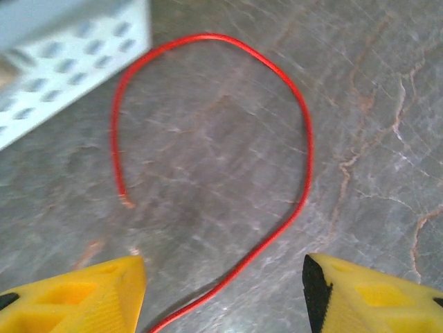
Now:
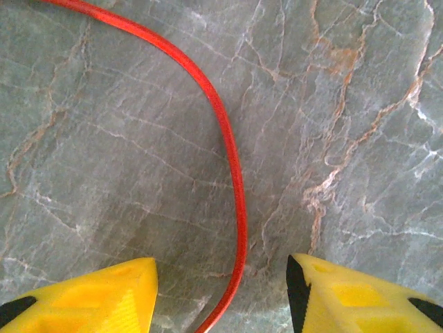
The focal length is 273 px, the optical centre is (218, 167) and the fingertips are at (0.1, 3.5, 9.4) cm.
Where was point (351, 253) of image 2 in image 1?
[361, 204]
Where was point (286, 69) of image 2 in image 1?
[337, 101]
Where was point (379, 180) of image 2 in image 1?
[377, 165]
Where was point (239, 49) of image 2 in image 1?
[316, 86]
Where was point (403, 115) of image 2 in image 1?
[390, 135]
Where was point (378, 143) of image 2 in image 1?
[378, 146]
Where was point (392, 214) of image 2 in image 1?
[383, 186]
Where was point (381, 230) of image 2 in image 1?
[377, 194]
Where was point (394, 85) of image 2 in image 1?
[386, 119]
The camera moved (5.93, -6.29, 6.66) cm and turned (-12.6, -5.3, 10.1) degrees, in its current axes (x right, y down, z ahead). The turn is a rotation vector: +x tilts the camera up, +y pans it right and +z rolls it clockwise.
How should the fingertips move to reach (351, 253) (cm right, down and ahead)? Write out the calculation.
Match in image 1: (361, 204)
Lens distortion: small
Corrected for the turn = (361, 204) rotated by (12.6, 5.3, -10.1) degrees = (395, 115)
Parallax in y = 115 - 253 = -138 px
Pixels from centre = 115 - 167 = -52 px
Depth = (focal length * move down - pixels from centre * move ahead) / parallax = (273 * (-6.29) - (-52) * 6.66) / (-138) = (-1717.17 - (-346.32)) / (-138) = -1370.85 / (-138) = 9.9 cm
Right of the camera = (x - centre x) * depth / focal length = (351 - 218) * 9.9 / 273 = 4.8 cm
Down from the camera = (y - centre y) * depth / focal length = (253 - 167) * 9.9 / 273 = 3.1 cm
From the fingertips = (right, down, depth) - fingertips = (4.8, 3.1, 9.9) - (0.1, 3.5, 9.4) = (4.7, -0.4, 0.5) cm
Between the fingers? maybe
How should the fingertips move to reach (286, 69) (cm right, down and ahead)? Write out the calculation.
Match in image 1: (337, 101)
Lens distortion: small
Corrected for the turn = (337, 101) rotated by (12.6, 5.3, -10.1) degrees = (360, 2)
Parallax in x = 360 - 286 = 74 px
Pixels from centre = 360 - 218 = 142 px
Depth = (focal length * move right - pixels from centre * move ahead) / parallax = (273 * 5.93 - 142 * 6.66) / 74 = (1618.89 - 945.72) / 74 = 673.17 / 74 = 9.1 cm
Right of the camera = (x - centre x) * depth / focal length = (286 - 218) * 9.1 / 273 = 2.3 cm
Down from the camera = (y - centre y) * depth / focal length = (69 - 167) * 9.1 / 273 = -3.3 cm
From the fingertips = (right, down, depth) - fingertips = (2.3, -3.3, 9.1) - (0.1, 3.5, 9.4) = (2.2, -6.8, -0.3) cm
Between the fingers? no
